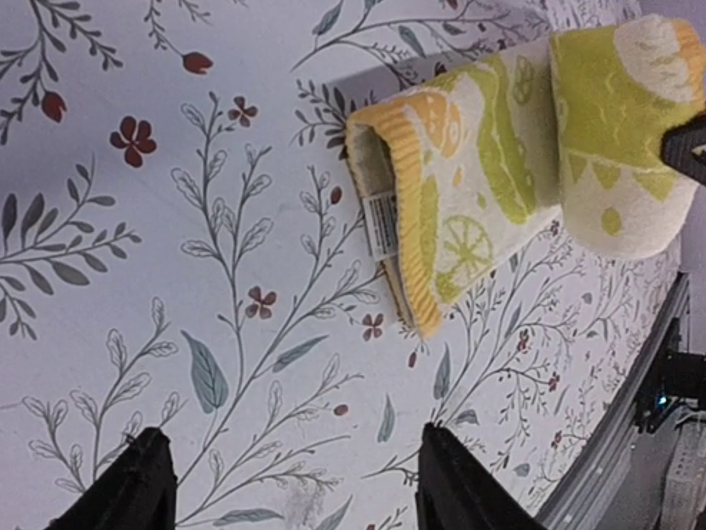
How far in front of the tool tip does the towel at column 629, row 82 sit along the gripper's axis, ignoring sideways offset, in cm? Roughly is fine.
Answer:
Around 13 centimeters
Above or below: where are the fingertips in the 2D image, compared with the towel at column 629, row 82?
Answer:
Below
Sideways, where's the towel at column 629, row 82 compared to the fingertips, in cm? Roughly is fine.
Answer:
Right by 15 centimeters
